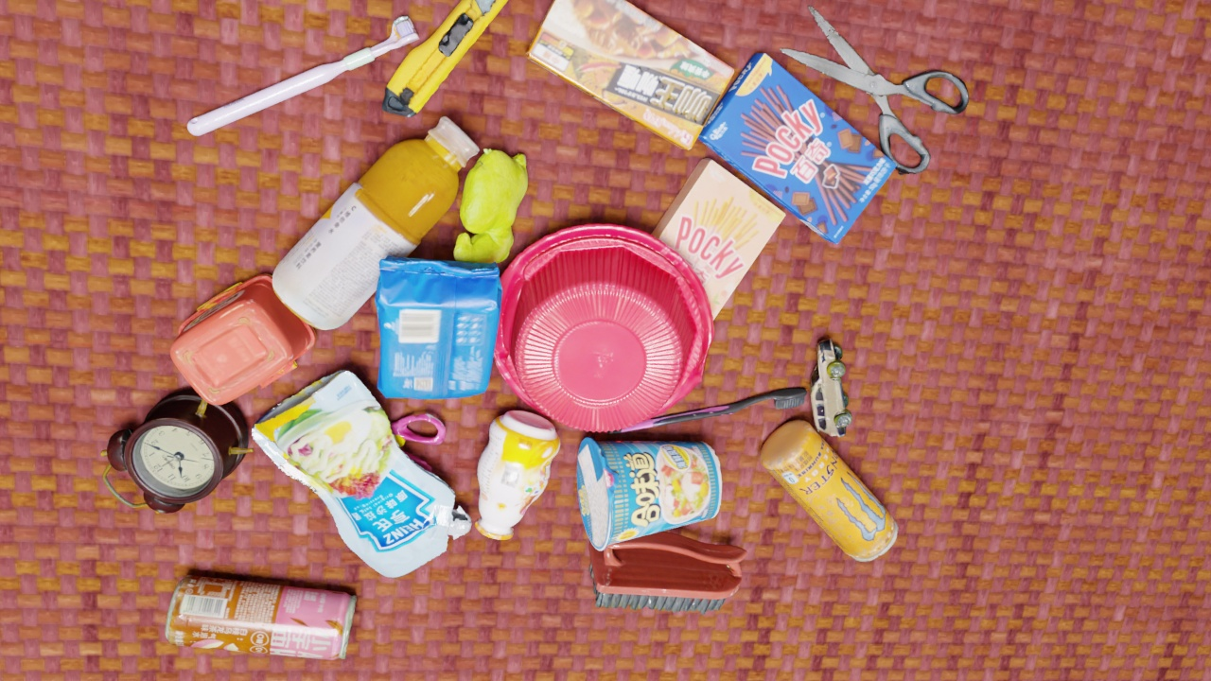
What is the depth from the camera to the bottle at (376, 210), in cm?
67.6
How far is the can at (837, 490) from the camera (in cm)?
81.3
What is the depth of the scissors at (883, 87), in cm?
74.7
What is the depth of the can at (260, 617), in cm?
75.2
